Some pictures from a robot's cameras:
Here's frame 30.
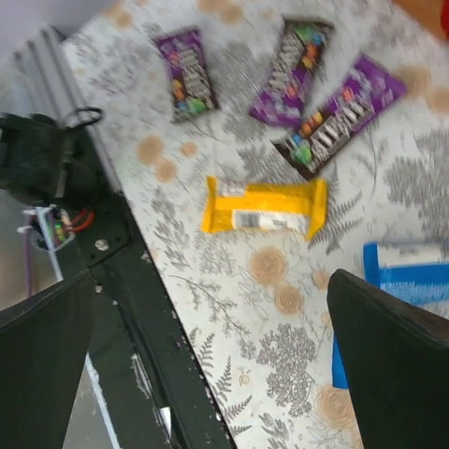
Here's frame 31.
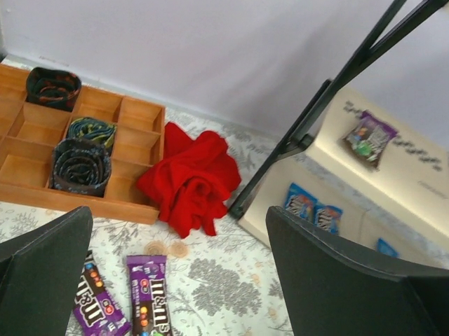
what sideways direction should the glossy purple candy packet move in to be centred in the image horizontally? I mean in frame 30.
Left
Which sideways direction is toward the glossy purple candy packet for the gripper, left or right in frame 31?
Left
